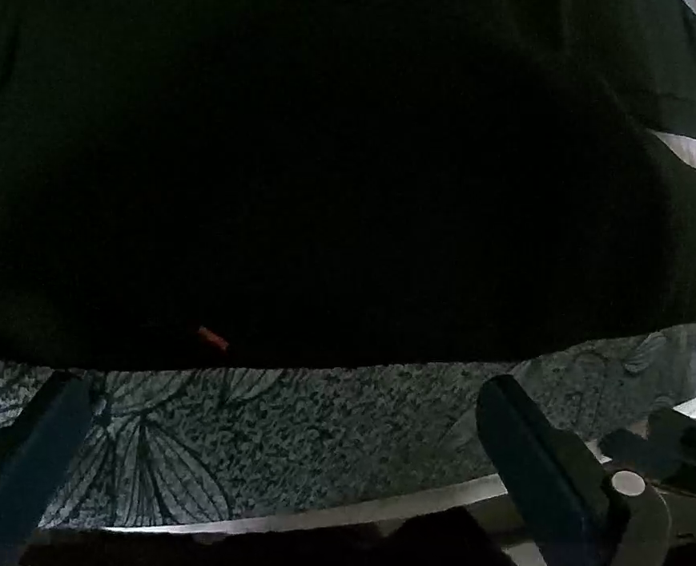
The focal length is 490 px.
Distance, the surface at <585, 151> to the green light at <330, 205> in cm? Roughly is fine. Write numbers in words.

no green light in view

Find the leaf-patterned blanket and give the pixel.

<198, 442>

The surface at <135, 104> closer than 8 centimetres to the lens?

no

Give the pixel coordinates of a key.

key not found

